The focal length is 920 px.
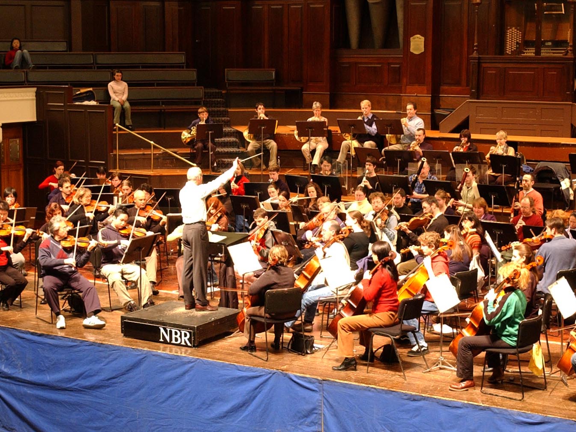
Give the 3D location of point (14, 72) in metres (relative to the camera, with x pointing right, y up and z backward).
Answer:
(-5.11, 2.69, -17.14)

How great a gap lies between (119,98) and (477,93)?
6.52m

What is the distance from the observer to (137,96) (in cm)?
1763

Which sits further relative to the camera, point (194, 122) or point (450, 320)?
point (194, 122)

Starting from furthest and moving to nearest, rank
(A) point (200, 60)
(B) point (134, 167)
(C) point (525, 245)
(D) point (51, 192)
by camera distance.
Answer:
(A) point (200, 60), (B) point (134, 167), (D) point (51, 192), (C) point (525, 245)

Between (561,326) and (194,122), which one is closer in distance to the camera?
(561,326)

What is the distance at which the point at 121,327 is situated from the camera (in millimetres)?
9044

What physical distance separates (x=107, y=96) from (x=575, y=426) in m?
12.6

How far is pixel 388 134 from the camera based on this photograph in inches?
559

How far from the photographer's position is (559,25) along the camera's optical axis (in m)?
16.8

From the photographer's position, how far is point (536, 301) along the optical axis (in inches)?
324

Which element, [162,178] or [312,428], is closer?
[312,428]

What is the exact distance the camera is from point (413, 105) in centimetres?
1467

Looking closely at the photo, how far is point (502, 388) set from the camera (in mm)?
7526

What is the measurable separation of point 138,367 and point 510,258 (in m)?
4.30

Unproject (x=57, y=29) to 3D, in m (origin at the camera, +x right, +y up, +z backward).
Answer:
(-4.99, 4.04, -19.81)

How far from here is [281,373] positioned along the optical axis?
309 inches

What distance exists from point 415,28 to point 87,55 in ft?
21.5

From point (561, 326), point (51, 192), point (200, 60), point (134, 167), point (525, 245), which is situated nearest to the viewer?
point (525, 245)

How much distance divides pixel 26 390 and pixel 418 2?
11.5m

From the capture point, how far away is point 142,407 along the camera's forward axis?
8.61m

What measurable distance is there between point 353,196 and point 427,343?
5.58 m

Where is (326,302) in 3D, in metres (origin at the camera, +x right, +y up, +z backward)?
(0.39, -0.89, -9.42)
